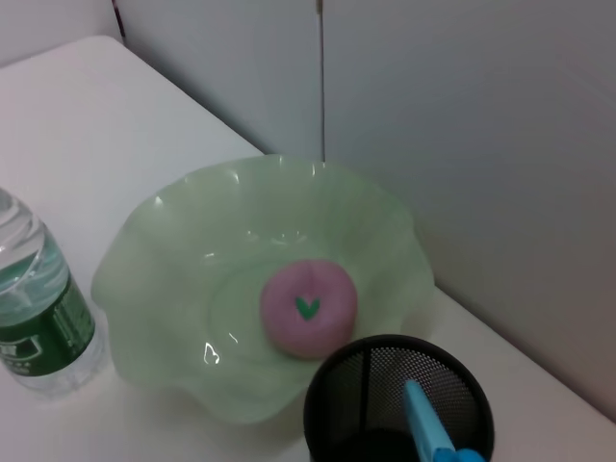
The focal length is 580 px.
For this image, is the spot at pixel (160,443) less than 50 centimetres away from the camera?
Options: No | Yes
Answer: Yes
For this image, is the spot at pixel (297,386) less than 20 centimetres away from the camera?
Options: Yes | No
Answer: No
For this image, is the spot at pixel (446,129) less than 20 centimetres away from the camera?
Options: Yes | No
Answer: No
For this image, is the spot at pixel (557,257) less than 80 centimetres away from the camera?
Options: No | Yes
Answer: Yes
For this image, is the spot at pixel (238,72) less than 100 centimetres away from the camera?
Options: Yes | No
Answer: Yes
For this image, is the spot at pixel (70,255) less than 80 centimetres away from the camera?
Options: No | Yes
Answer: Yes
